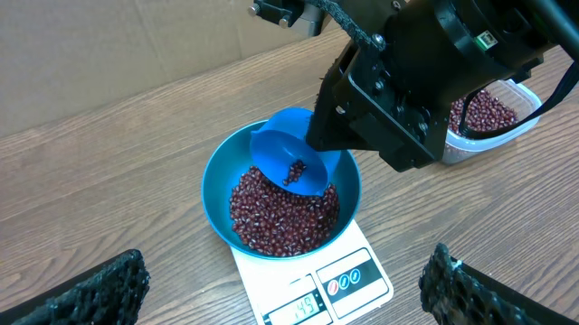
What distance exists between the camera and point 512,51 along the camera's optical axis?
117mm

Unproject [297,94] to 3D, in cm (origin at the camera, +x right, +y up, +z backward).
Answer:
(1.2, 12.3, -52.4)

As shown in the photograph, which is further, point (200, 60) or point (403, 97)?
point (200, 60)

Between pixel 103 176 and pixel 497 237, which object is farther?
pixel 103 176

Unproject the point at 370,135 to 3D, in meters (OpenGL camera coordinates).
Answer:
(0.041, 0.014, -0.151)

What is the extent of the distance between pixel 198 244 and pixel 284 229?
12.8 cm

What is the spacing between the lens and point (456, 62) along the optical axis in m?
0.13

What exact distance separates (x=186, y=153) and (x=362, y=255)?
0.980 feet

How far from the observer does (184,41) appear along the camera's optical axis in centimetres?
50.5

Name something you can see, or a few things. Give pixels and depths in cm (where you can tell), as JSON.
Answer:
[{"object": "clear plastic container", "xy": [493, 114]}, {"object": "small blue scoop", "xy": [289, 158], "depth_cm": 30.3}, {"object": "white scale", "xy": [367, 270], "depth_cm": 34.0}, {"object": "blue bowl", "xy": [214, 189], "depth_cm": 33.3}]

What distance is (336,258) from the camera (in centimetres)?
34.5

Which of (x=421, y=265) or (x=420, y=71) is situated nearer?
(x=420, y=71)

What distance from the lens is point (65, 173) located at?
0.44 meters

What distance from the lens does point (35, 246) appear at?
1.256 ft

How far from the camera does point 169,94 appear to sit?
533 millimetres

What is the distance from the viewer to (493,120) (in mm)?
436

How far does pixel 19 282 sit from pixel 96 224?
101 mm

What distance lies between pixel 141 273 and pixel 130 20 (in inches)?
18.68
